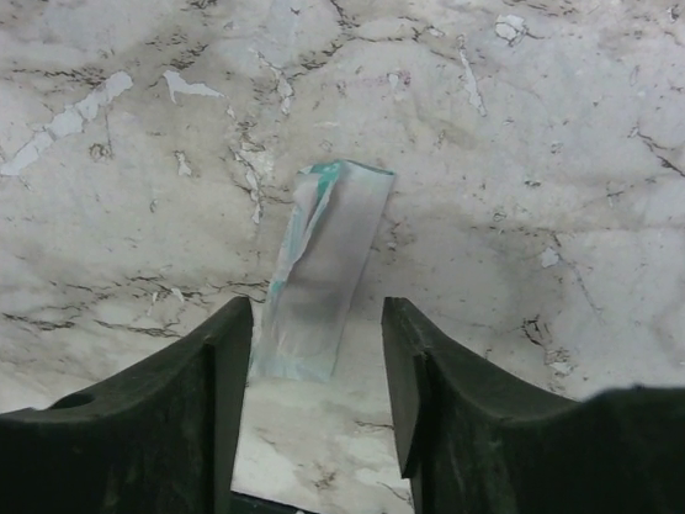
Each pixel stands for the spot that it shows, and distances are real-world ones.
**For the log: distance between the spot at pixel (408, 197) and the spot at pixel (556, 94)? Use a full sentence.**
As the crow flies, the spot at pixel (408, 197) to the spot at pixel (556, 94) is 0.053 metres.

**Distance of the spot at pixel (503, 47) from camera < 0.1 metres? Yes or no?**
No.

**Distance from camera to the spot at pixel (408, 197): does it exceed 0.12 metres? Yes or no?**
Yes.

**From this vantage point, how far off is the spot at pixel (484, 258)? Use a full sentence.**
Along the camera's viewing axis, the spot at pixel (484, 258) is 0.164 metres out.

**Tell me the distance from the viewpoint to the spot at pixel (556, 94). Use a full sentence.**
The camera sees the spot at pixel (556, 94) at a depth of 0.140 metres.

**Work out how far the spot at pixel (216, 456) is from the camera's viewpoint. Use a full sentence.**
The z-distance from the camera to the spot at pixel (216, 456) is 0.102 metres.

